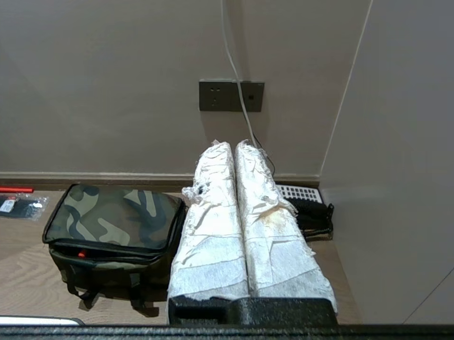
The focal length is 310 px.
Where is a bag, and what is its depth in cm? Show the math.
Position in the image: (113, 228)
Opposite edges: (106, 287), (118, 187)
Apparent size = √((118 - 106)² + (287 - 187)²) = 101 px
Actual size ≈ 25.1 cm
Depth = focal length · actual size / apparent size = 310 · 25.1 / 101 = 77.0 cm
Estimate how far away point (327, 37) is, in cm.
74.5
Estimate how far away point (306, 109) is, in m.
0.87
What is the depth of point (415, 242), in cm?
54.3
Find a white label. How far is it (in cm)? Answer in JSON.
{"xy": [6, 207], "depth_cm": 101.6}
